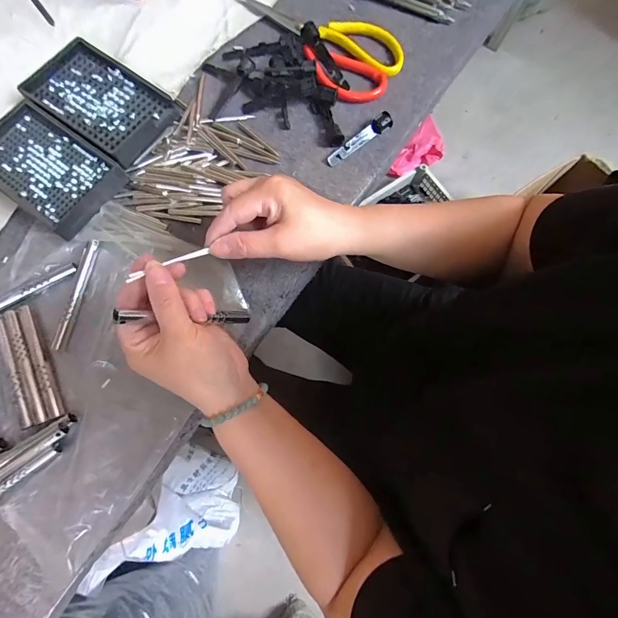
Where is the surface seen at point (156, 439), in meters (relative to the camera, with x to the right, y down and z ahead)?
(-0.136, 0.116, 0.302)

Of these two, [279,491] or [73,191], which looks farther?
[73,191]

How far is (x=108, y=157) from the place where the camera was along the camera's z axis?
333 millimetres

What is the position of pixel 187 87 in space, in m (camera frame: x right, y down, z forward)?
(-0.138, -0.251, 0.385)

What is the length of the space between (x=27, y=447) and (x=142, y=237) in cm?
20.7

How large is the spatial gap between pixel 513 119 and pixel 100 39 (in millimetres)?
1427

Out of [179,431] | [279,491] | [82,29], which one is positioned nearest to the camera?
[279,491]

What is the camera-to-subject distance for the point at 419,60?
0.409 metres

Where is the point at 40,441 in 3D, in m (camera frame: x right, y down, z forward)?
(-0.225, 0.111, 0.284)

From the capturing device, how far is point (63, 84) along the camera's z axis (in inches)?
14.38

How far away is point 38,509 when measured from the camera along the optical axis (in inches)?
10.72

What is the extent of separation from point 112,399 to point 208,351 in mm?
132

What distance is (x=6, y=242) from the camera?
343 mm

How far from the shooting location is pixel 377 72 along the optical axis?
395 mm

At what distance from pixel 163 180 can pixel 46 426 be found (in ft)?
0.824

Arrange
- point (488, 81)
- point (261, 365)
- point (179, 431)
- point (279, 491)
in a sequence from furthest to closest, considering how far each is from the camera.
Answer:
point (488, 81), point (261, 365), point (179, 431), point (279, 491)

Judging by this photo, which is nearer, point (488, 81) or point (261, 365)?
point (261, 365)

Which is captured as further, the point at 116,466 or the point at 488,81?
the point at 488,81

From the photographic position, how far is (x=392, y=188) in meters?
0.984

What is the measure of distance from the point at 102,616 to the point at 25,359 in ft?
1.560

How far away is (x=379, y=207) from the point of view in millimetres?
296

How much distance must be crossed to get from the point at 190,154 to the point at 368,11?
0.957ft

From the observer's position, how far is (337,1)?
0.429 metres
